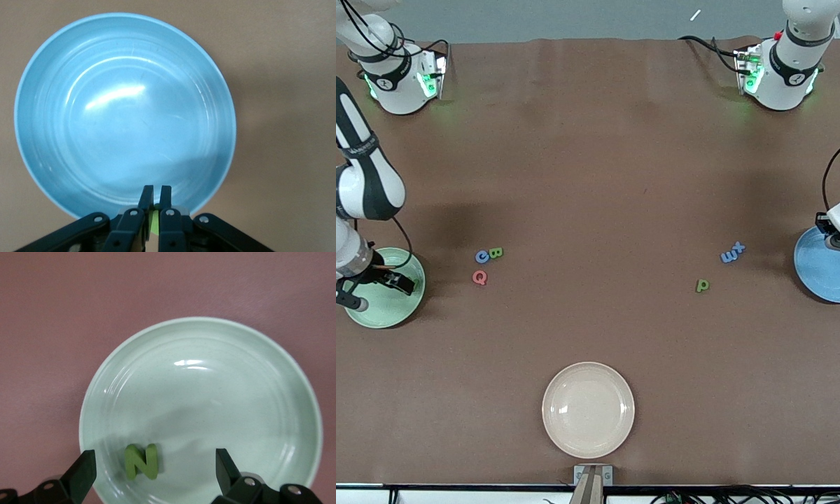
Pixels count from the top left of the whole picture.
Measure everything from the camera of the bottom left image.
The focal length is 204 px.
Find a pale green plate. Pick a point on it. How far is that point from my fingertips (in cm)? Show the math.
Where the fingertips would meet: pixel (155, 452), depth ≈ 16.4 cm
Pale green plate: pixel (236, 383), depth ≈ 18.2 cm
Forward = object depth − fingertip depth = 18.2 − 16.4 = 1.8 cm
Right of the fingertips ≈ 7.1 cm
Down from the fingertips ≈ -5.5 cm
Straight-line distance = √(forward² + right² + down²) = √(1.8² + 7.1² + (-5.5)²) = 9.2 cm
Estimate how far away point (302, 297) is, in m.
0.17
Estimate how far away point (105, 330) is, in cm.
19.1
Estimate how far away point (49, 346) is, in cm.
19.6
